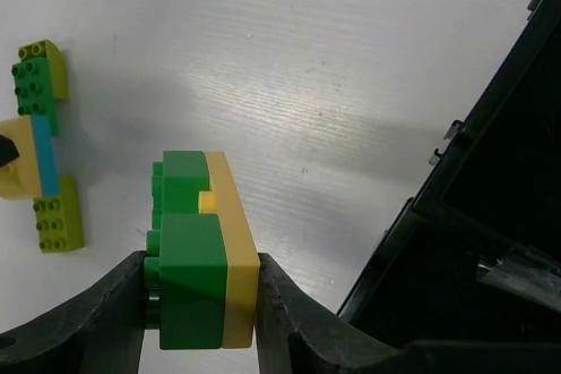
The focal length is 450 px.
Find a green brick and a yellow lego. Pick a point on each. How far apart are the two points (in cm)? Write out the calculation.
Green brick: pixel (58, 224), depth ≈ 36.4 cm
Yellow lego: pixel (222, 202), depth ≈ 16.6 cm
Offset in the image plane ≈ 13.3 cm
Depth offset = 36.4 - 16.6 = 19.8 cm
Distance = sqrt(offset in the image plane^2 + depth offset^2) = sqrt(13.3^2 + 19.8^2) = 23.9 cm
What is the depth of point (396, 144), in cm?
27.8
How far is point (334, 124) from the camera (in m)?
0.293
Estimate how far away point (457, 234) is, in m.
0.193
